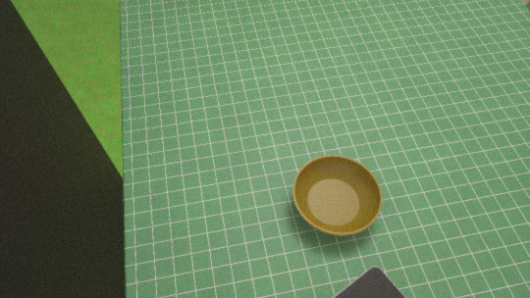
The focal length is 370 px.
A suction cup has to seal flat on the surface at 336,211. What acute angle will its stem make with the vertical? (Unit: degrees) around 0 deg
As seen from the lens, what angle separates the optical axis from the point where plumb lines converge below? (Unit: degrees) around 33 deg
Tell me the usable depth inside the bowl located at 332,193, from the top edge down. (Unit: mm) around 26mm
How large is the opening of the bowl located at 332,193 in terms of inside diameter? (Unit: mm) around 103mm
